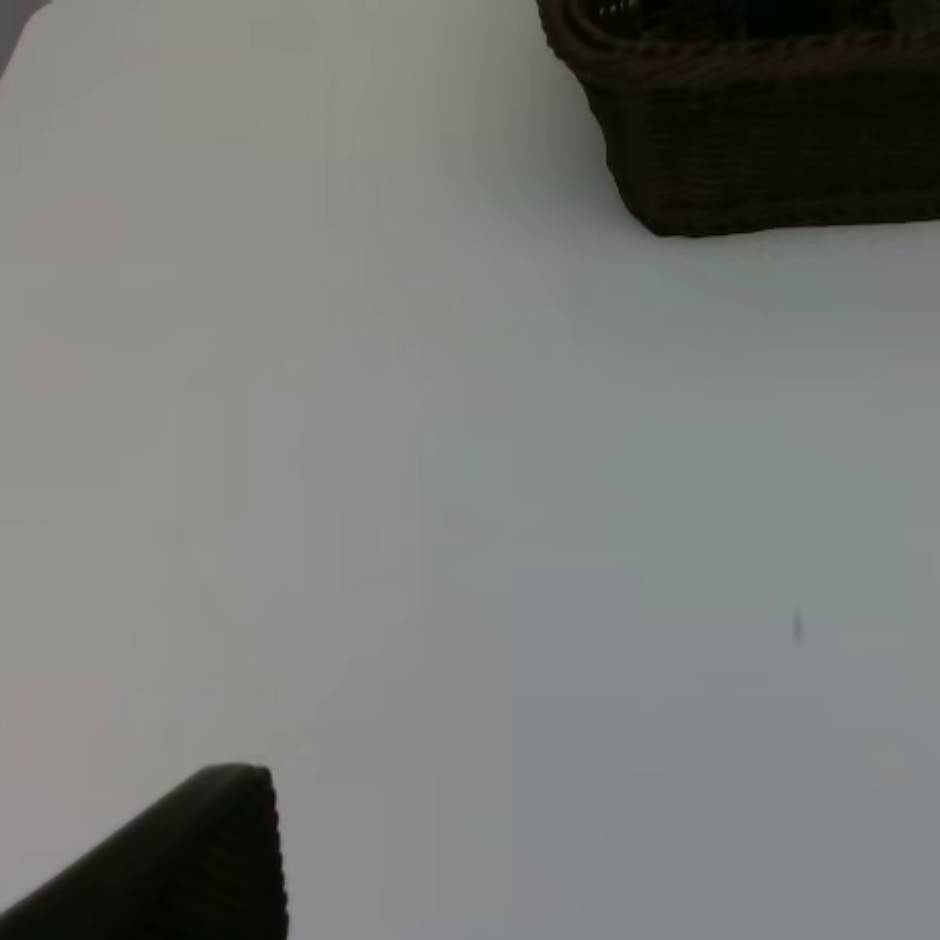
fingertip distance (the dark basket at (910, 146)) (inches) = 16.0
